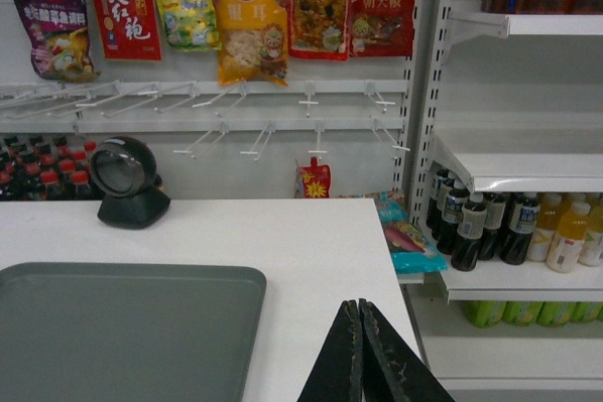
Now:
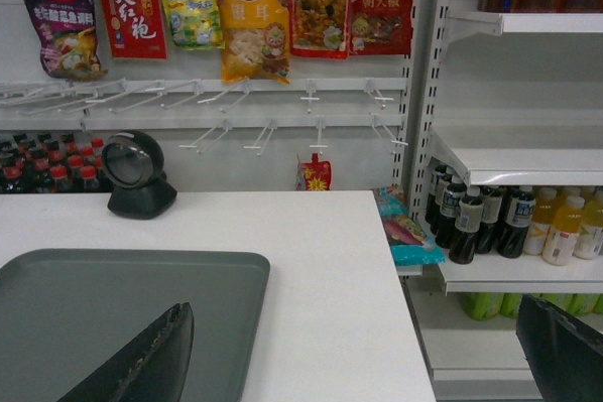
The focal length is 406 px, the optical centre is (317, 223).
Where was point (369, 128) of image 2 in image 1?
[369, 131]
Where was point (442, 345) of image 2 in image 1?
[443, 353]
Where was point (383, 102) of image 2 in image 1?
[385, 106]
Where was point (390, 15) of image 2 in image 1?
[391, 16]
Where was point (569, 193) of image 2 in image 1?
[574, 199]
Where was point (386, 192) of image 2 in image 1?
[387, 197]
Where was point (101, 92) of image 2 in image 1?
[94, 94]
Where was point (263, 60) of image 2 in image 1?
[261, 62]
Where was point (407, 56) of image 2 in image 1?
[409, 58]
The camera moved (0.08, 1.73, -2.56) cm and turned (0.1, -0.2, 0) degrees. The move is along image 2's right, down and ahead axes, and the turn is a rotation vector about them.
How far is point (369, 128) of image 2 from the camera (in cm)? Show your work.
In image 1: (369, 131)
Lens distortion: small
Corrected for the turn = (369, 131) rotated by (-0.1, 0.2, 0) degrees = (370, 132)
Shift in y = 132 − 128 = 4 px, too small to triangulate
Depth by eye ≈ 112.7 cm
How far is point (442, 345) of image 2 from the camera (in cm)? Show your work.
In image 1: (443, 353)
Lens distortion: small
Corrected for the turn = (443, 353) rotated by (-0.1, 0.2, 0) degrees = (445, 354)
Shift in y = 354 − 345 = 9 px, too small to triangulate
Depth by eye ≈ 111.0 cm
